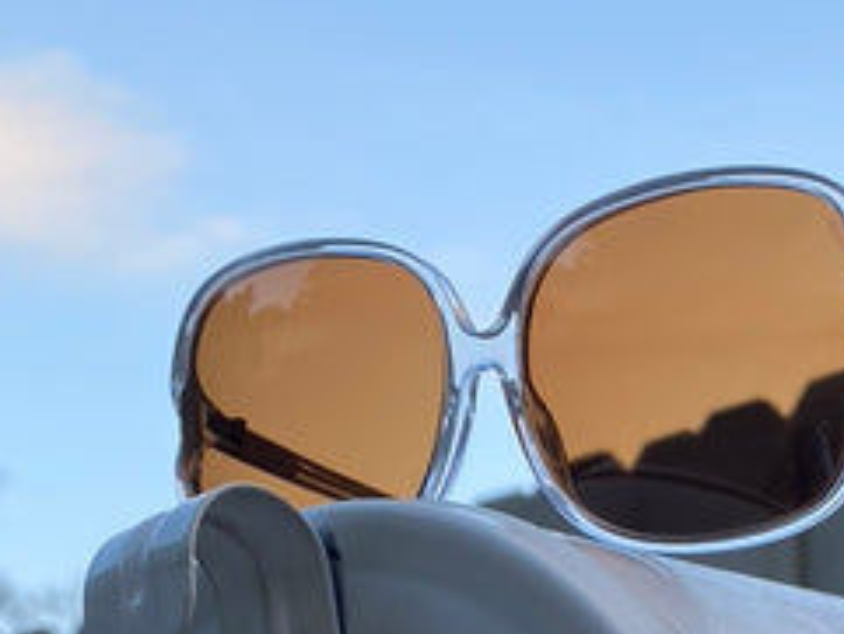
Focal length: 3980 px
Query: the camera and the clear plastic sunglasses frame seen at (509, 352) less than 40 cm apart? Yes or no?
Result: no
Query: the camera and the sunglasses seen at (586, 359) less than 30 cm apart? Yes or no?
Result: no
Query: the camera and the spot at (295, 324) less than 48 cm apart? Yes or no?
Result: no
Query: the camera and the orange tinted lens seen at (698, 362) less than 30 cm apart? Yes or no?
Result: no
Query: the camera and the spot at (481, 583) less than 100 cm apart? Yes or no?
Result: yes
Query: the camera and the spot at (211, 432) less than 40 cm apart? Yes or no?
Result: no
